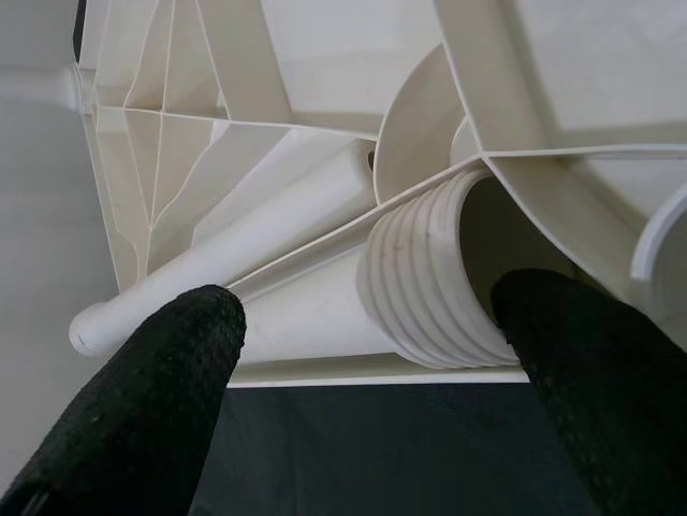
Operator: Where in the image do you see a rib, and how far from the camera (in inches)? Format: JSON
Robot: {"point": [354, 231], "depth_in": 5}
